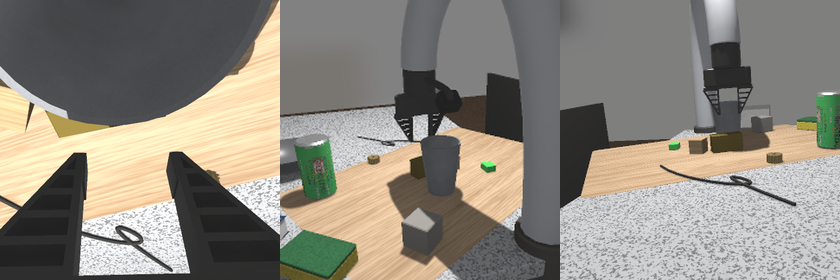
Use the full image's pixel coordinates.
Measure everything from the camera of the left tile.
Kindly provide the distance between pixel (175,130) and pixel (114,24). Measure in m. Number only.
0.126
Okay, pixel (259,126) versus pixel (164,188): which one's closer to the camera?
pixel (259,126)
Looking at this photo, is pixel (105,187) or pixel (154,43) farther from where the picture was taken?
pixel (105,187)
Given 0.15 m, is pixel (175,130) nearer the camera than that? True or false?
False.
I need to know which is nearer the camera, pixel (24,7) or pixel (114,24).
pixel (24,7)
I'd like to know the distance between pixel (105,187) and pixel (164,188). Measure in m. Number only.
0.063
